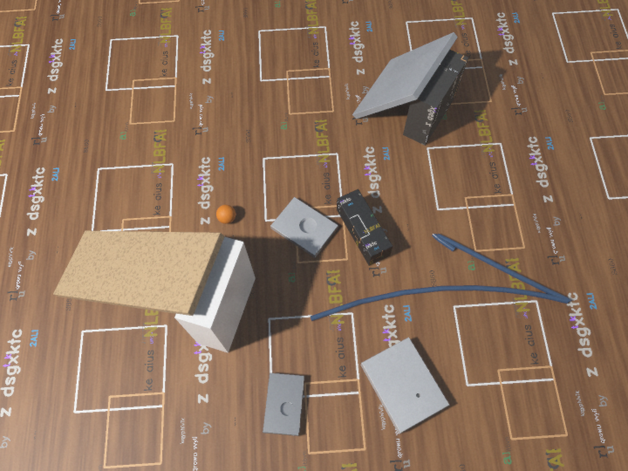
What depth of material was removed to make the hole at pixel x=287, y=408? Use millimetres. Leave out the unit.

4

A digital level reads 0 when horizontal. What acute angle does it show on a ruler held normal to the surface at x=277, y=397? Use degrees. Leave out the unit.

90

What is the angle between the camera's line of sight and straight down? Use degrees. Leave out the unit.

23

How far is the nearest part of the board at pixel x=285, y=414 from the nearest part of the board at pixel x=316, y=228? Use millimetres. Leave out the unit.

150

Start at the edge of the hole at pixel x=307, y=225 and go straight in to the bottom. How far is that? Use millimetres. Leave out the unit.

7

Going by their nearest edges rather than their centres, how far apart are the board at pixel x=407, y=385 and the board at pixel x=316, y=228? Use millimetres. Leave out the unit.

145

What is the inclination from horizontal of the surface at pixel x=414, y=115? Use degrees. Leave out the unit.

90

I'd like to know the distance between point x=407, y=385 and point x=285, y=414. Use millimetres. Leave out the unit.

142

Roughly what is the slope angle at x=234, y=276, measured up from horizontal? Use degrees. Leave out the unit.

88

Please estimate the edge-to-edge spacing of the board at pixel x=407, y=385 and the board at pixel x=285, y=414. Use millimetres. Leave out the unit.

68

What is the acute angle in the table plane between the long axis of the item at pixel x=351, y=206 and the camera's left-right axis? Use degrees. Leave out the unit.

63

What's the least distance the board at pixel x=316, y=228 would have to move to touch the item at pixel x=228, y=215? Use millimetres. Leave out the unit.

47

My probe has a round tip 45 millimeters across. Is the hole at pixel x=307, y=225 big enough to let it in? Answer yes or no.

No.

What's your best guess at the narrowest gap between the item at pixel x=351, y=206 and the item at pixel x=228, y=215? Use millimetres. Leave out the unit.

132

